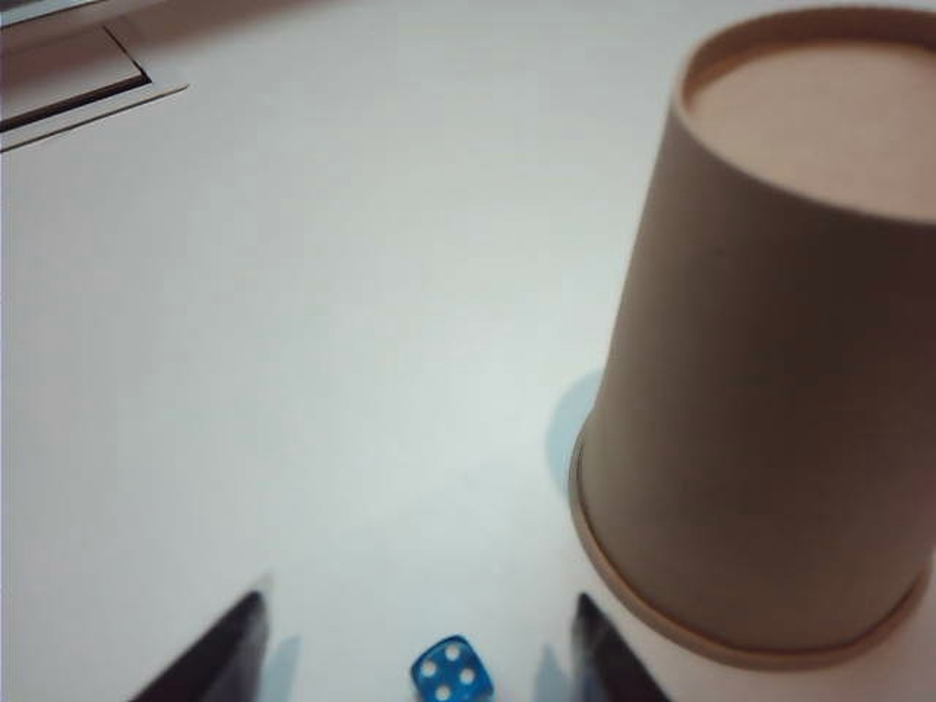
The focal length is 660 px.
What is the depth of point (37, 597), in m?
0.14
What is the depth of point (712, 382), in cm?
9.0
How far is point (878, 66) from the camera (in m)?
0.09
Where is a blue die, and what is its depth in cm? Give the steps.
Location: (452, 676)
Edge pixels: (411, 668), (484, 668)
Apparent size = 484 − 411 = 73 px
Actual size ≈ 1.3 cm
Distance from the camera = focal length × actual size ÷ apparent size = 660 × 1.3 ÷ 73 = 11.8 cm
